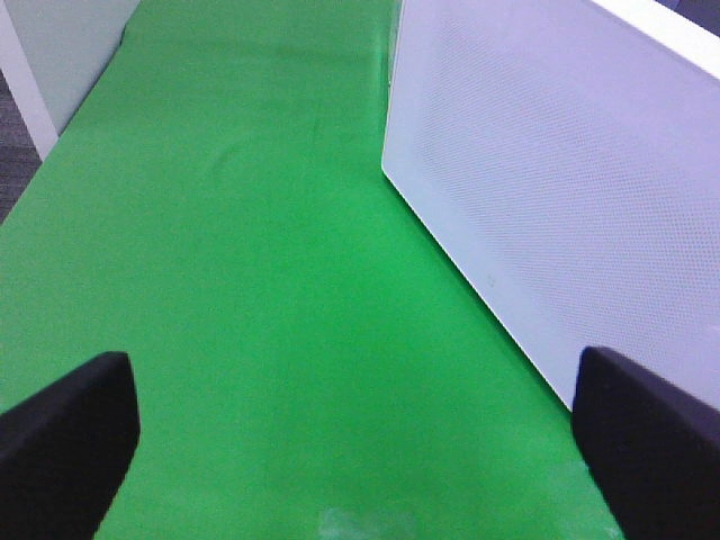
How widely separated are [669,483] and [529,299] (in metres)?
0.291

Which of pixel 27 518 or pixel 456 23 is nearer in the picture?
pixel 27 518

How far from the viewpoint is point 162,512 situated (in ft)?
1.070

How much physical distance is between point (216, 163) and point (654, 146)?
384 millimetres

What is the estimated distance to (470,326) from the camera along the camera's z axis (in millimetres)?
414

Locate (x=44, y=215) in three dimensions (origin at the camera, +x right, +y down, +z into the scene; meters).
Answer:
(-0.268, -0.026, 0.479)

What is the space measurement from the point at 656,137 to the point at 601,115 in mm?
31

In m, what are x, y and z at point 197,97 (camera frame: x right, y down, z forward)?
(-0.171, -0.158, 0.596)

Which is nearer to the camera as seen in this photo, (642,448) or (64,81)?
(642,448)

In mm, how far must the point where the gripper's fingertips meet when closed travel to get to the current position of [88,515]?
55

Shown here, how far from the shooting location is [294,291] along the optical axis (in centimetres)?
43.1

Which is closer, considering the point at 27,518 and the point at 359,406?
the point at 27,518

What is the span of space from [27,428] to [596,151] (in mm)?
273

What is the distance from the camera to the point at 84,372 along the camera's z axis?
10.4 centimetres

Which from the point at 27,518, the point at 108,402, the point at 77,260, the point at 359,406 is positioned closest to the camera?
the point at 27,518

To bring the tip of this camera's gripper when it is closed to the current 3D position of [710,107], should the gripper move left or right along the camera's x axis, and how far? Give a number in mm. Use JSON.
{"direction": "right", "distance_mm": 142}

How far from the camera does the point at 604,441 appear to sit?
0.109 meters

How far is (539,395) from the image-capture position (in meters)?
0.380

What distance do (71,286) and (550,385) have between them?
1.184 ft

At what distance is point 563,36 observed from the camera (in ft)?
0.918

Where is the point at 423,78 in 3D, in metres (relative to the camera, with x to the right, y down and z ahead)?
(0.047, -0.121, 0.402)

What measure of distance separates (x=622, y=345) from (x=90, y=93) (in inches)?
22.11

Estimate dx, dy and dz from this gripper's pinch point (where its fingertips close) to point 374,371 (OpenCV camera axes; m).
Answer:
(0.011, 0.057, 0.267)

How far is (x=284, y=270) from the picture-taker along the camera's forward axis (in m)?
0.445

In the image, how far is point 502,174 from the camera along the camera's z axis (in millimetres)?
357

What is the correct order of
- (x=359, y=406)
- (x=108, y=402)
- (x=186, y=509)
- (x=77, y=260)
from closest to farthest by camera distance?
(x=108, y=402)
(x=186, y=509)
(x=359, y=406)
(x=77, y=260)

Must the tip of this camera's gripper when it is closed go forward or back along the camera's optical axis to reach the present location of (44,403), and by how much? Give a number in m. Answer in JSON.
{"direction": "back", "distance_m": 0.028}
